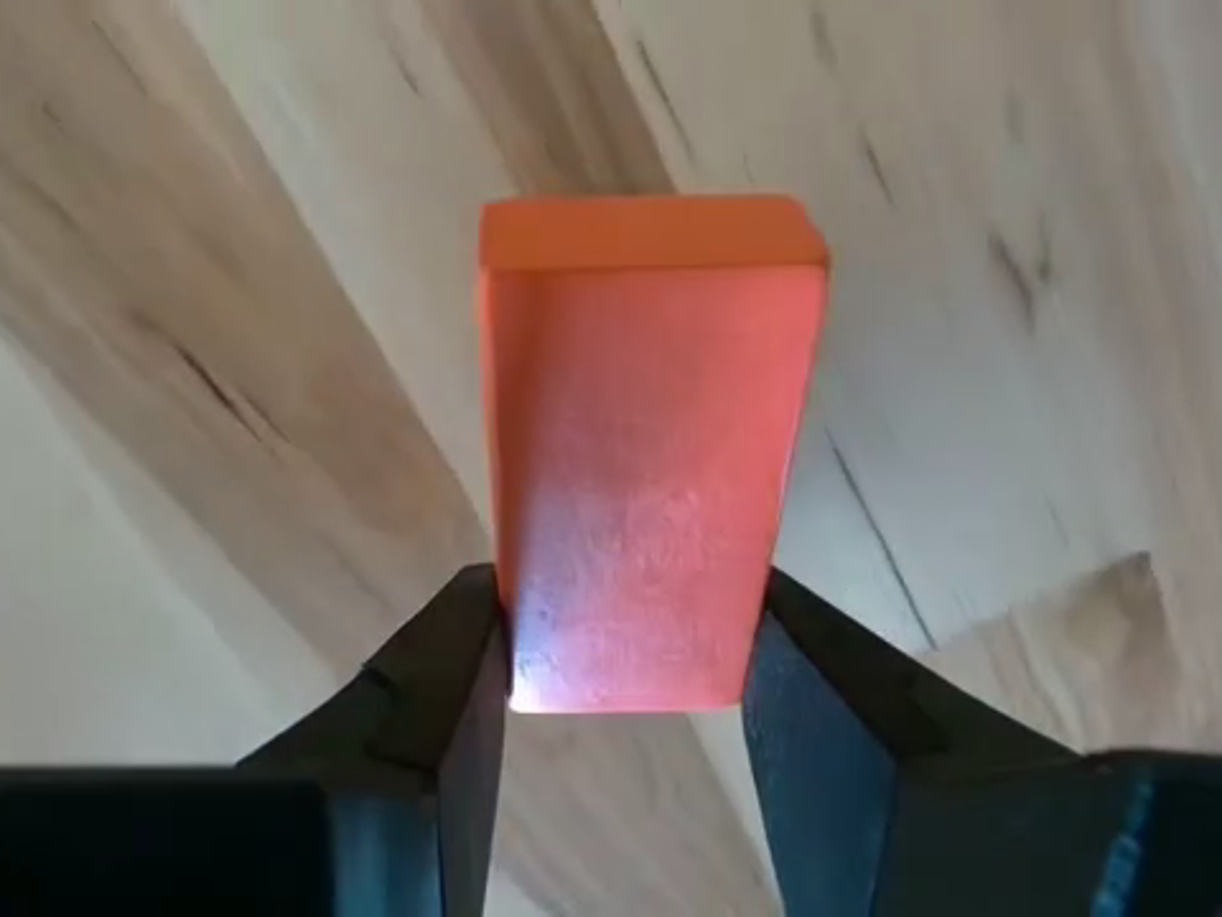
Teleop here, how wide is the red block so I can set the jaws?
About 1.1 inches.
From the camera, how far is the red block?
About 2.8 inches.
